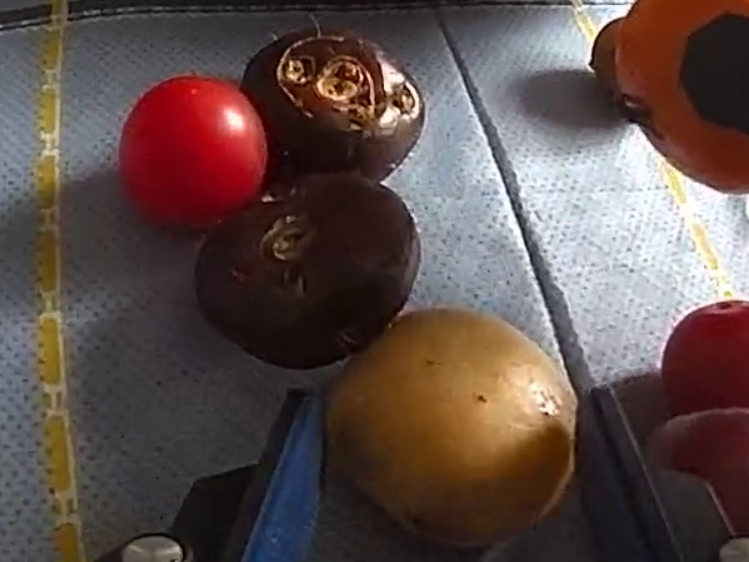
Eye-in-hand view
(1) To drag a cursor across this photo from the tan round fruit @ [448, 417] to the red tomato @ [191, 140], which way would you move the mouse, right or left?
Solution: Left
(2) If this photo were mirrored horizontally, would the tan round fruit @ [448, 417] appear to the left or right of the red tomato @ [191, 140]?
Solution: Left
